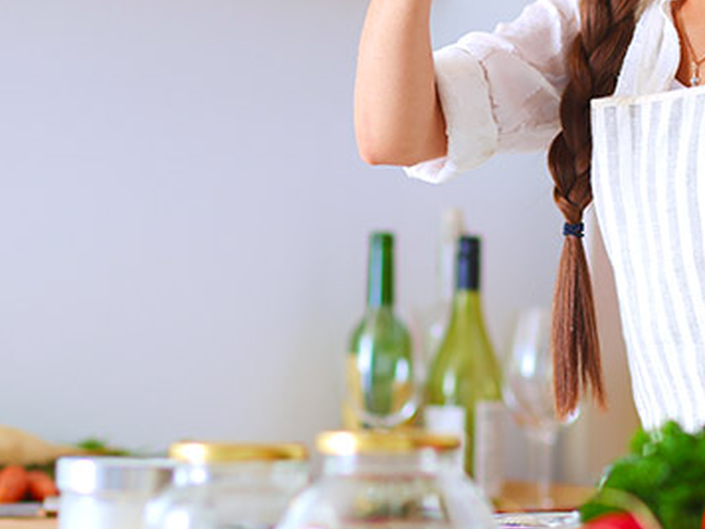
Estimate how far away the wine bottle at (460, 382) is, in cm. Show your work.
Endpoints: (471, 233), (471, 478)
Actual size ≈ 25.7 cm
Size in the image = 478 − 233 = 245 px
Focal length ≈ 3150 px
Distance from the camera = focal length × actual size ÷ size in the image = 3150 × 25.7 ÷ 245 = 330.4 cm
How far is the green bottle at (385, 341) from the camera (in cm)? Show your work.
Endpoints: (389, 231), (379, 428)
Actual size ≈ 20.5 cm
Size in the image = √((389 − 379)² + (428 − 231)²) = 197 px
Distance from the camera = focal length × actual size ÷ size in the image = 3150 × 20.5 ÷ 197 = 327.8 cm
